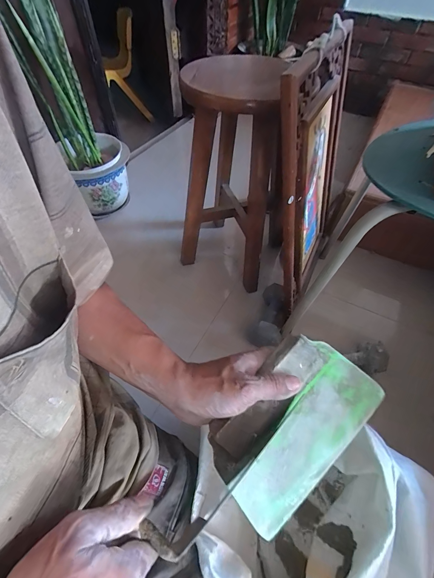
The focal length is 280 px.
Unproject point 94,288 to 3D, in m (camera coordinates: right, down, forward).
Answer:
(-0.135, -0.001, 0.308)

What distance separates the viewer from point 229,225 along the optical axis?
1.002 metres

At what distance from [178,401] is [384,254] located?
938 mm

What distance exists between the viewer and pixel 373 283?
1047 millimetres

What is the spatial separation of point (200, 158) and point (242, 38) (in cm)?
149.0

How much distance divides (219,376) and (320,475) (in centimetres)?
17.7

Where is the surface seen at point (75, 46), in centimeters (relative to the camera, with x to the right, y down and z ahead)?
(-47.5, -81.5, 93.5)

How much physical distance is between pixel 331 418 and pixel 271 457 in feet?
0.267

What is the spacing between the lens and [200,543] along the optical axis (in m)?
0.324

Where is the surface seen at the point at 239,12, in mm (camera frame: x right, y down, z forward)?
(123, -1536, 1548)

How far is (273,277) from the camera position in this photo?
0.952 meters

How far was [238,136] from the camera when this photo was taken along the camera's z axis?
2.746 ft

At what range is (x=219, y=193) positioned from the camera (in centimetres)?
87.7

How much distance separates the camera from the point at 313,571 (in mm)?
324

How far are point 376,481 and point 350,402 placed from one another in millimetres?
112

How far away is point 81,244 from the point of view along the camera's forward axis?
281 millimetres

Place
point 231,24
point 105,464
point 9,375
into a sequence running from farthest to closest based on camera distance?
1. point 231,24
2. point 105,464
3. point 9,375

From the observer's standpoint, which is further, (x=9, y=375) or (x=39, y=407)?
(x=39, y=407)

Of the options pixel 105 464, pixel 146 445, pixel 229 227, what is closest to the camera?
pixel 105 464

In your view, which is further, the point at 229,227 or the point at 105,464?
the point at 229,227

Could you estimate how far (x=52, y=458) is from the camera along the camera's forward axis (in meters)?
0.234

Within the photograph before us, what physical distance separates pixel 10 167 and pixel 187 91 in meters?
0.507

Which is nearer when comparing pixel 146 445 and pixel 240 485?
pixel 240 485
